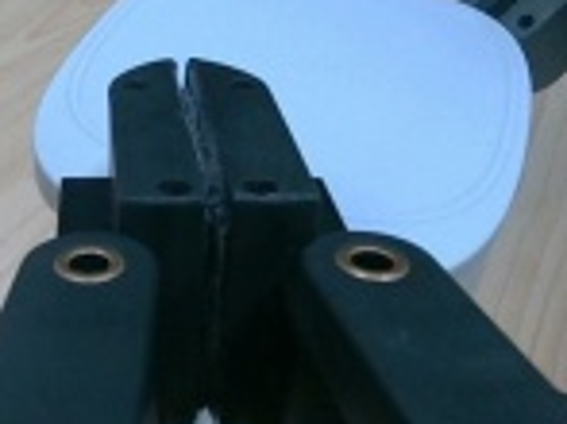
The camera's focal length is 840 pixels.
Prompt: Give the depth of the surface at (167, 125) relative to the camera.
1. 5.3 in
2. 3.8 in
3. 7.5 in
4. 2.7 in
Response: 2. 3.8 in

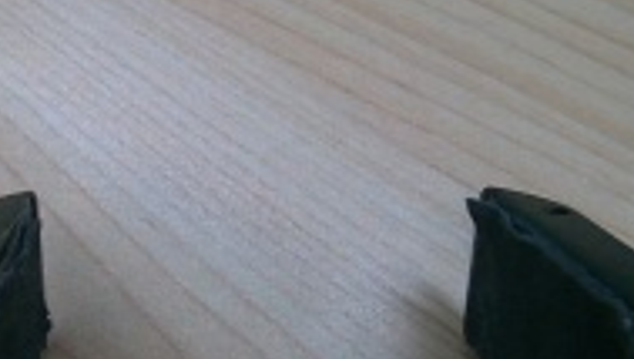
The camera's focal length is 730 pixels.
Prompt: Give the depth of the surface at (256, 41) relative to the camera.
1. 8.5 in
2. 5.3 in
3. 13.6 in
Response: 2. 5.3 in

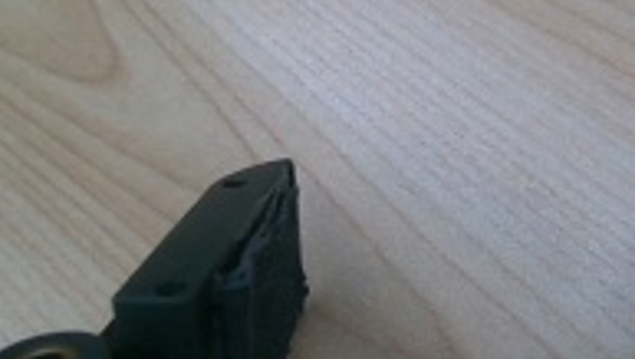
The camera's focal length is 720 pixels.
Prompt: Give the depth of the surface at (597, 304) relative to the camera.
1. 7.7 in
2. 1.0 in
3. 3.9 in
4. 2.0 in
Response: 3. 3.9 in

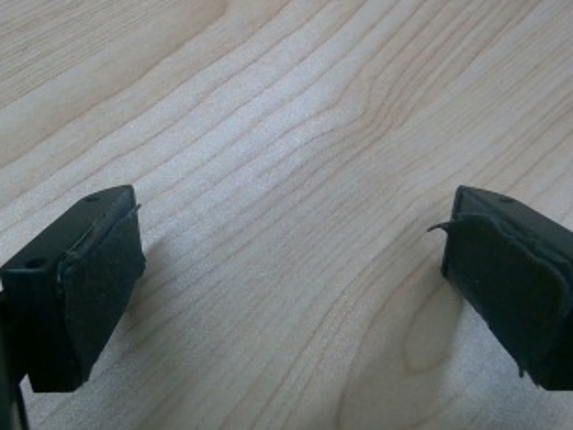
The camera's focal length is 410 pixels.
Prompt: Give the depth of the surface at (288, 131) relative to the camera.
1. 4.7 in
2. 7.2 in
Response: 1. 4.7 in

